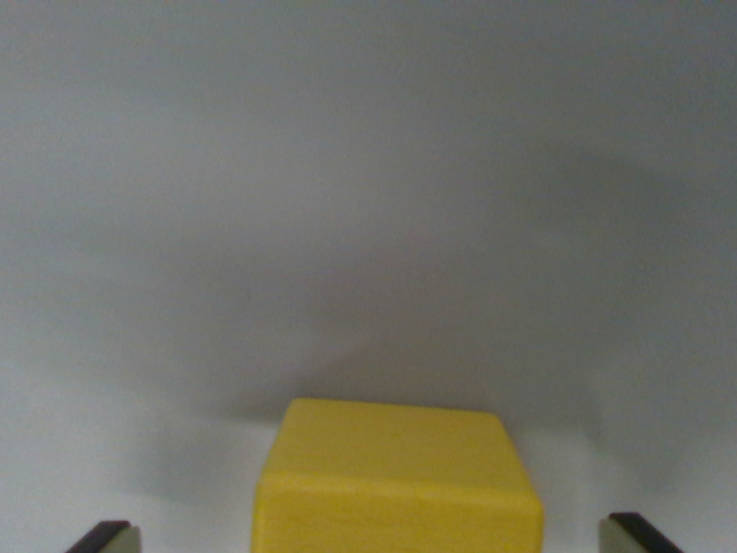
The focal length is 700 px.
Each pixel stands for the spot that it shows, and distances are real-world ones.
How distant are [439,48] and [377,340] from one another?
0.192ft

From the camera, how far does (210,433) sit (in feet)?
0.481

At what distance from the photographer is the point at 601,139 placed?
13.8 centimetres

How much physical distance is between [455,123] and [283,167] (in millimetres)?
35

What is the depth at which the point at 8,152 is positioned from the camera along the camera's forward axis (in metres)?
0.140

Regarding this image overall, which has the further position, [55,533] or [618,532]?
[55,533]

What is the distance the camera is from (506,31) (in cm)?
13.5

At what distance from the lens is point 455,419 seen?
137 mm

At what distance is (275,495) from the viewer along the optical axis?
104 mm

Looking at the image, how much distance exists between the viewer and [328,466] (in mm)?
110

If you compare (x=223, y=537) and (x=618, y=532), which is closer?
(x=618, y=532)

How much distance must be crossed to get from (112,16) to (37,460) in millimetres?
91

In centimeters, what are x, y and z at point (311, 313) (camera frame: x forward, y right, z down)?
(14.3, -1.3, 0.6)

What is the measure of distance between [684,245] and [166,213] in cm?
10.3

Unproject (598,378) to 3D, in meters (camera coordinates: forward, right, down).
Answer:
(0.144, 0.046, 0.019)

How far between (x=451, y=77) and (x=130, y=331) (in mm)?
82

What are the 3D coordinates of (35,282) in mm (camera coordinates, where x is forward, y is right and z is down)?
(143, -68, 0)

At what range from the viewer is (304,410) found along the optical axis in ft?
0.445

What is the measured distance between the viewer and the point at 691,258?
0.141 metres
